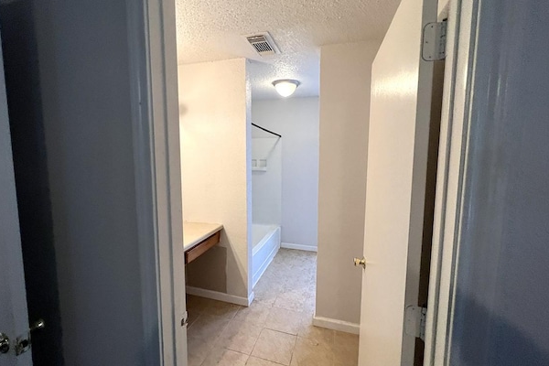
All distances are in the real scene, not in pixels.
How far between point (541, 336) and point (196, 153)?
233 cm

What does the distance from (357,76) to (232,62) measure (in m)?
1.10

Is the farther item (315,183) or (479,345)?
(315,183)

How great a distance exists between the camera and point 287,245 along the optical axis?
388cm

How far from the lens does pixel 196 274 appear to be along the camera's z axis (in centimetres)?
247

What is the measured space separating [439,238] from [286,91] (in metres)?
2.45

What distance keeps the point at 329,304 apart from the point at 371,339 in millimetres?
1044

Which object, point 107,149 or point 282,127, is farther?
point 282,127

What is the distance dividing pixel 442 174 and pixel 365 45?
1.66 meters

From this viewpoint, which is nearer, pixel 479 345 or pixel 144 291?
pixel 479 345

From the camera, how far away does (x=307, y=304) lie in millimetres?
2356

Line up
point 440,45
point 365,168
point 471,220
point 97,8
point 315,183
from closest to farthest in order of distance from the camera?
point 471,220, point 440,45, point 97,8, point 365,168, point 315,183

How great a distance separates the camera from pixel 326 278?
2030 mm

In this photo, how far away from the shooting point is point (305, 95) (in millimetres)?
3502

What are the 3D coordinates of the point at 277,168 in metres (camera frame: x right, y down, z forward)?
(0.05, -0.24, 3.83)

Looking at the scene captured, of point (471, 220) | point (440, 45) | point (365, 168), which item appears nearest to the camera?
point (471, 220)

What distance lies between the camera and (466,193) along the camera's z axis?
458mm

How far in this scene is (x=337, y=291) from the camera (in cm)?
201

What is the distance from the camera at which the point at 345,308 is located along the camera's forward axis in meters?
2.00

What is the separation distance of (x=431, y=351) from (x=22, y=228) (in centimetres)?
135

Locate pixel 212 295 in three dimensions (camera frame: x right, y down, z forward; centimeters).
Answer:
(-65, 117, 244)

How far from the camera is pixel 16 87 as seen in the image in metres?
0.79

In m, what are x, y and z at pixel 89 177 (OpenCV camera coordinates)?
(-0.59, -0.02, 0.74)
